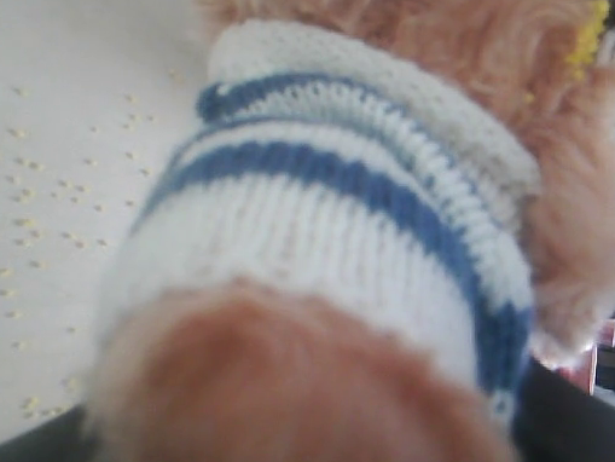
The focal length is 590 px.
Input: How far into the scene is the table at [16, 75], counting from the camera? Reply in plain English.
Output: In this image, the depth of the table at [16, 75] is roughly 16.2 centimetres.
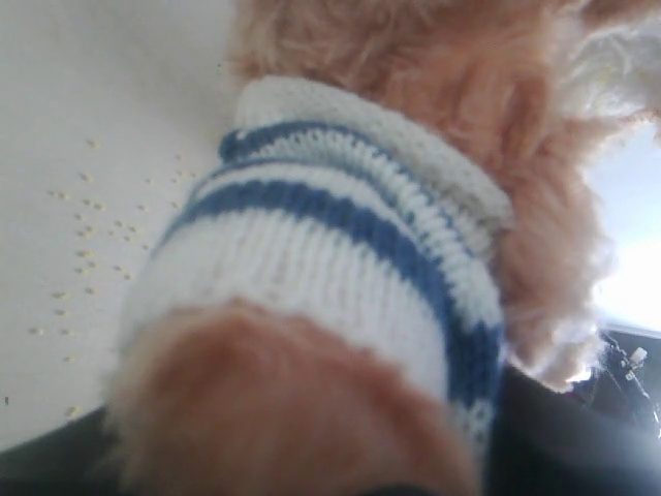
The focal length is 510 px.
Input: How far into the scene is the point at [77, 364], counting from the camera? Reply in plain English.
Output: In this image, the depth of the point at [77, 364] is roughly 16.8 centimetres.
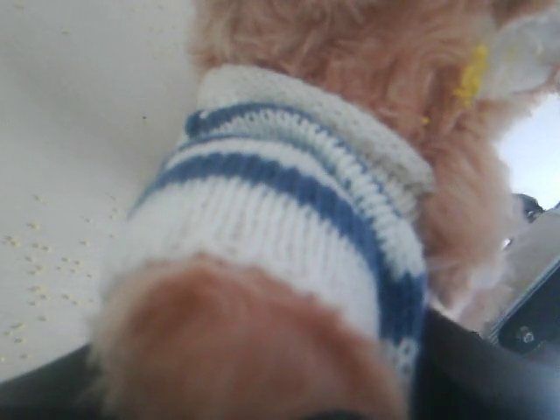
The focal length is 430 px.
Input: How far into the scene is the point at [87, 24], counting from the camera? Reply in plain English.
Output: In this image, the depth of the point at [87, 24] is roughly 19.2 centimetres.
